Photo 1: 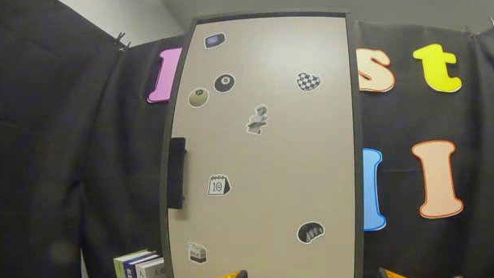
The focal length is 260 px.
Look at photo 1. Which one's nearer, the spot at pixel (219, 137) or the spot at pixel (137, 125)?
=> The spot at pixel (219, 137).
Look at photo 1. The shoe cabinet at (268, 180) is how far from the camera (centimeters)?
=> 46.2cm.
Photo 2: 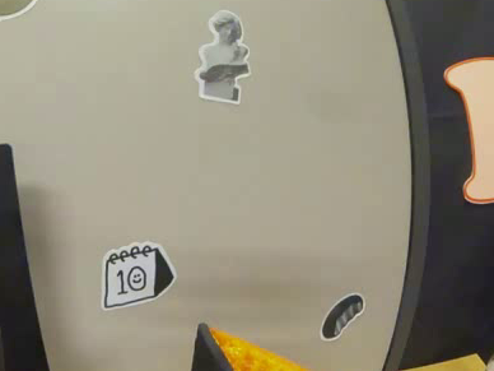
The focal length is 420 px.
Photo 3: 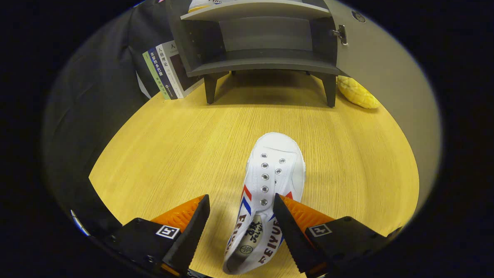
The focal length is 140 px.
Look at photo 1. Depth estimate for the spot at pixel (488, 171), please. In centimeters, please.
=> 61.3cm.
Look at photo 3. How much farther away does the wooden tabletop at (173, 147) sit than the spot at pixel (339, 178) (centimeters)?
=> 10.2cm.
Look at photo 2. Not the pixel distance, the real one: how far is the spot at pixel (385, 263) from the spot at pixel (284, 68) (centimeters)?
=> 20.5cm.
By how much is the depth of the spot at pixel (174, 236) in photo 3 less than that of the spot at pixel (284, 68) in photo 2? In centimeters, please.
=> 21.0cm.
